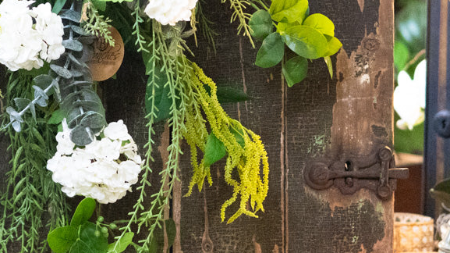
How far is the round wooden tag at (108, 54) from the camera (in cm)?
288.1
